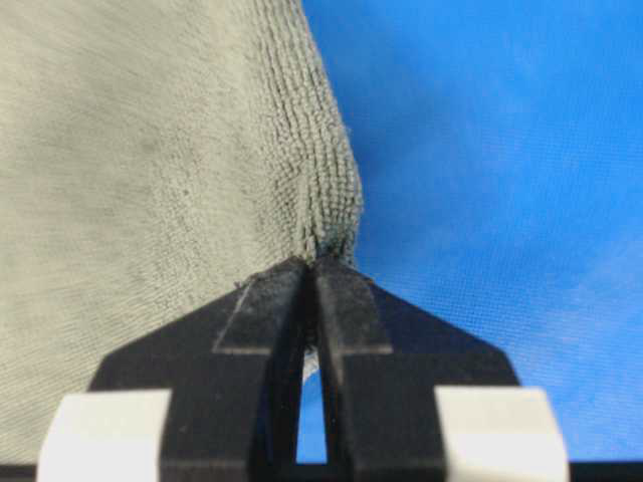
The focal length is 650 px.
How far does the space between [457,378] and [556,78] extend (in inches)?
6.33

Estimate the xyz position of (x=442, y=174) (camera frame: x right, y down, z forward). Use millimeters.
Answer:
(43, -26, 222)

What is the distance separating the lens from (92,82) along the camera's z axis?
0.221 metres

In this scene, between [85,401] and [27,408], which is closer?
[85,401]

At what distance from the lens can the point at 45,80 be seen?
221 mm

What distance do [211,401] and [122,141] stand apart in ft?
0.524

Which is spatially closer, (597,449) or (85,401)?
(85,401)

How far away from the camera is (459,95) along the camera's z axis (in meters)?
0.221

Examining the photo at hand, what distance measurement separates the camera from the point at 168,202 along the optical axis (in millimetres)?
222

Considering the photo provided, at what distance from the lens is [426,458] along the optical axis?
0.257ft

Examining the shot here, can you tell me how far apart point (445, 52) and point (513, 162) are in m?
0.044

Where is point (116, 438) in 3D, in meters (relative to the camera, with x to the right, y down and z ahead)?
(-0.024, 0.023, 0.078)

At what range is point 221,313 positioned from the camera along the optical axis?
0.116m

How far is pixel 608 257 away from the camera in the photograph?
221 millimetres

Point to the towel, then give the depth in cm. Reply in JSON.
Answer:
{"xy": [152, 151], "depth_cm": 22.3}

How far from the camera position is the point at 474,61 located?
0.220 m
